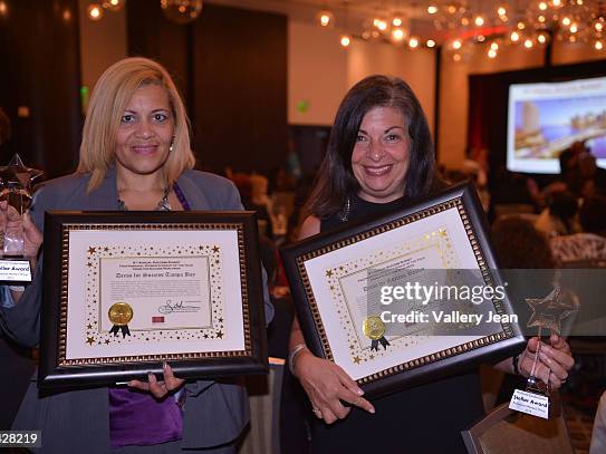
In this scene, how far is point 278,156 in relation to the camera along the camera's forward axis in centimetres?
1396

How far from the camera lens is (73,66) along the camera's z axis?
850cm

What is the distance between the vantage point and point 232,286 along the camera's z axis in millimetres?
1798

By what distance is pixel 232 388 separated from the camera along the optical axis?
1983 mm

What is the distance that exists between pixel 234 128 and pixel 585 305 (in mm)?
10685

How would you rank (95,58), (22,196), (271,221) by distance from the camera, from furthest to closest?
(95,58)
(271,221)
(22,196)

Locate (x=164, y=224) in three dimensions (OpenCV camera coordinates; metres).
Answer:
(-0.42, -0.01, 1.80)

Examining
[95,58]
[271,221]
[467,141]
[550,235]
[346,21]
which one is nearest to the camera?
[550,235]

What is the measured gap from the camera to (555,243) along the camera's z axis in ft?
15.3

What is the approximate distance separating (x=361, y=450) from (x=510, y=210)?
748 cm

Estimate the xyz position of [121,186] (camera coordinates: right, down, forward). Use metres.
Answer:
(-0.64, -0.14, 2.08)

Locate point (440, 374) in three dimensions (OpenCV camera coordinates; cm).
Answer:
(39, 42, 168)

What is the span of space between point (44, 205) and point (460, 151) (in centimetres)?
1708

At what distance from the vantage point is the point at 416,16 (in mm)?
14136

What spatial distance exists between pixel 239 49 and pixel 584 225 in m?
9.86

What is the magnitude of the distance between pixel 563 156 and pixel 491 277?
870 centimetres

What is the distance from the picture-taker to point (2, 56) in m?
8.05

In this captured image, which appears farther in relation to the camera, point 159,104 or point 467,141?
point 467,141

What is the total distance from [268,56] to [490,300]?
489 inches

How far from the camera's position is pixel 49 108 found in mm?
8337

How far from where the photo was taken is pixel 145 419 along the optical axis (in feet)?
6.22

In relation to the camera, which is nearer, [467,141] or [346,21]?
[346,21]
